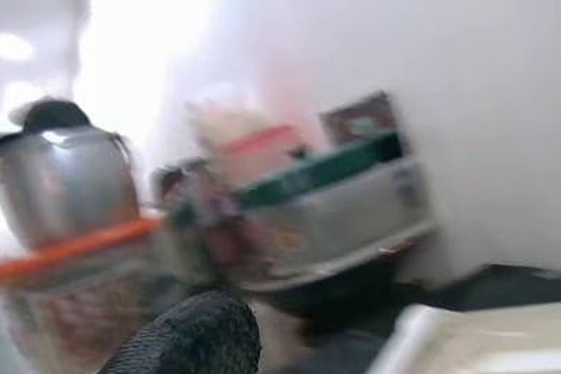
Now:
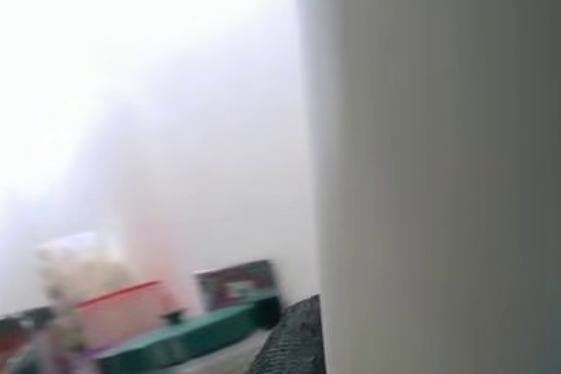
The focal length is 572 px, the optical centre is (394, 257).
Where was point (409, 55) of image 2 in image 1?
out of view
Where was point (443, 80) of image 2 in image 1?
out of view
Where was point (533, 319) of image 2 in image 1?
out of view
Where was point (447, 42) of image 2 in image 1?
out of view
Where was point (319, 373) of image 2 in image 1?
on the gripper
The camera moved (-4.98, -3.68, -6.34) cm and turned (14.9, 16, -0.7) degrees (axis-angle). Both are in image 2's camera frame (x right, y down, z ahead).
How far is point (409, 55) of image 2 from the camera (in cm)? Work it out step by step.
Match in image 1: out of view, so can't triangulate
Depth by eye ≈ 5.2 cm
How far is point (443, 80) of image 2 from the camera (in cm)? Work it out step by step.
Match in image 1: out of view, so can't triangulate
Depth by eye ≈ 5.2 cm
